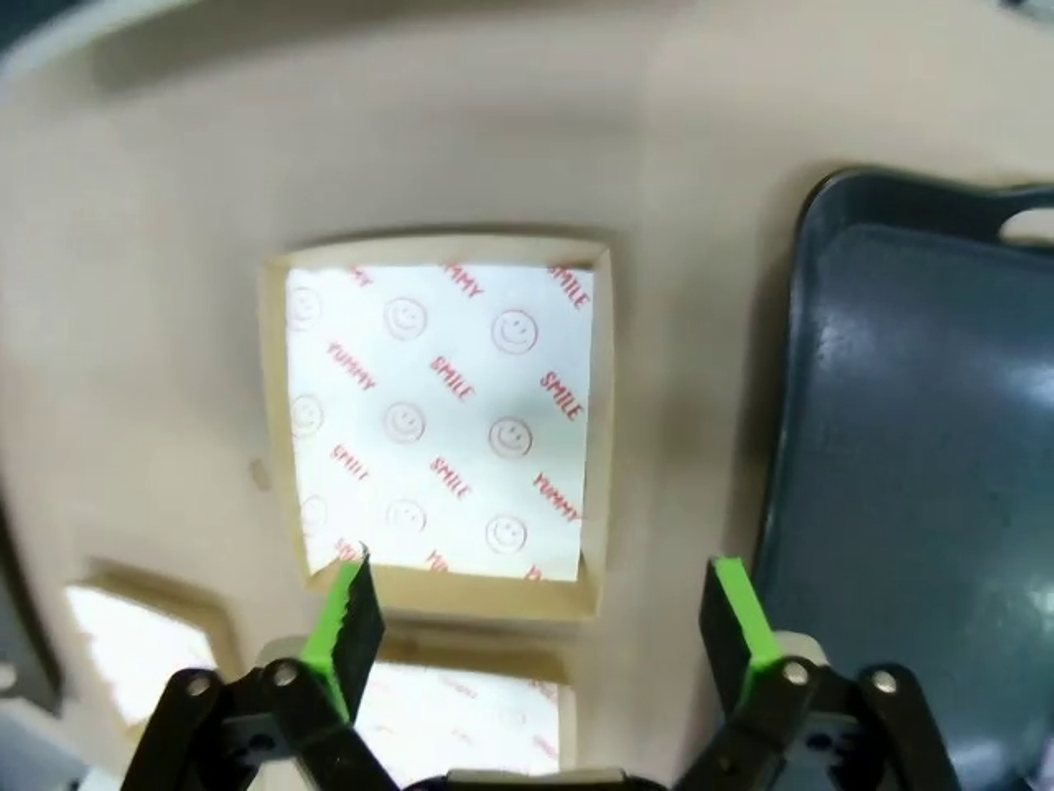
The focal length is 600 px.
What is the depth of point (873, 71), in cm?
18.5
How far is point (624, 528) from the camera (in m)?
0.251
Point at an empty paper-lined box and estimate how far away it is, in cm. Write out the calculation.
Pixel: (437, 414)
Opposite edges: (430, 618), (440, 232)
Size in pixels = sqrt((440 - 430)**2 + (618 - 232)**2) = 386 px
Real size ~ 15.8 cm
Distance = focal length * real size / size in pixels = 600 * 15.8 / 386 = 24.6 cm
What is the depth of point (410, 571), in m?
0.263
